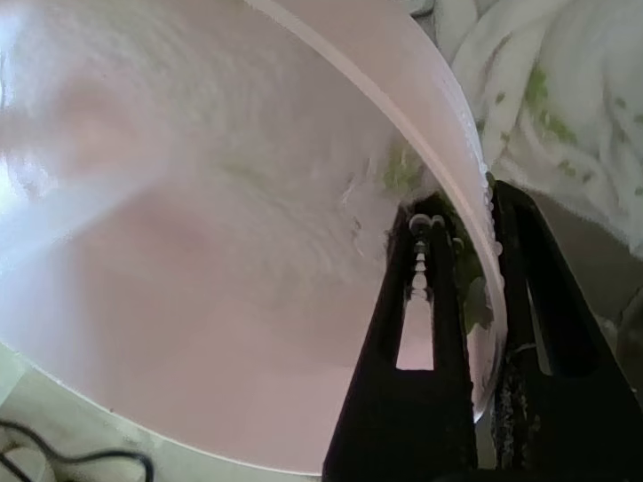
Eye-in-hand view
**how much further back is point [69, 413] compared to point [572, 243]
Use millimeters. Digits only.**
111

